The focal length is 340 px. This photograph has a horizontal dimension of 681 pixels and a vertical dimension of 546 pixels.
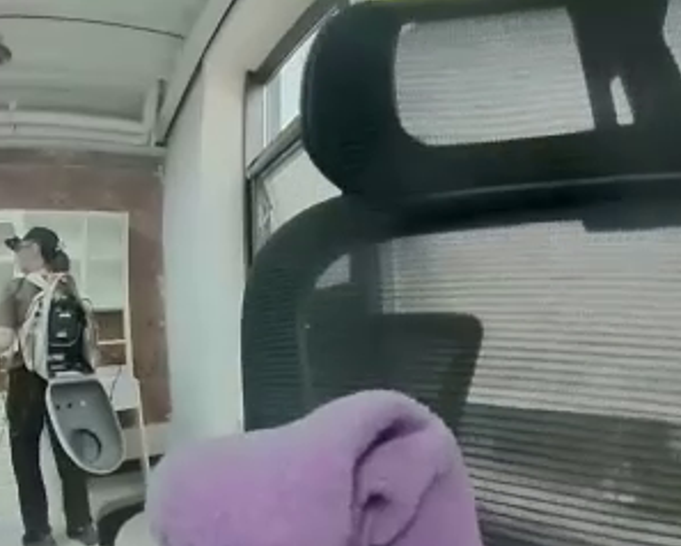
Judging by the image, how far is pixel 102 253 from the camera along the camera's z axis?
229.7 cm

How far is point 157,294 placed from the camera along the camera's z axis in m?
2.696

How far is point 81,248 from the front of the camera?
2.209 metres

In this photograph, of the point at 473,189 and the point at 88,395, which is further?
the point at 88,395

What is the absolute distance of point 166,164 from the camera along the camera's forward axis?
2796 mm

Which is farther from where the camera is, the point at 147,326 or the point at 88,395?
the point at 147,326

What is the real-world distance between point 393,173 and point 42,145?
3.314 m

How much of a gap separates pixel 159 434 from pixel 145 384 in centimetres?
44.8

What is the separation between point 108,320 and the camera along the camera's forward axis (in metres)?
2.276

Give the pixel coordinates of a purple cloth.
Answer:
[326,492]

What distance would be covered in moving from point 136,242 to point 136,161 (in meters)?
0.719

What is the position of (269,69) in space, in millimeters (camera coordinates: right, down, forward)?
(-423, -1291, 2154)

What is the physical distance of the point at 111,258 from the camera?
233.8 cm

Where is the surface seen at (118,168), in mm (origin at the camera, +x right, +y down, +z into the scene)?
(-1811, -967, 2694)

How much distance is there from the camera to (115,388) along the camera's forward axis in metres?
1.863

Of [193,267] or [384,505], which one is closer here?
[384,505]

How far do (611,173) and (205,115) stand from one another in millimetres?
2213

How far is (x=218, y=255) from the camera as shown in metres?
1.919
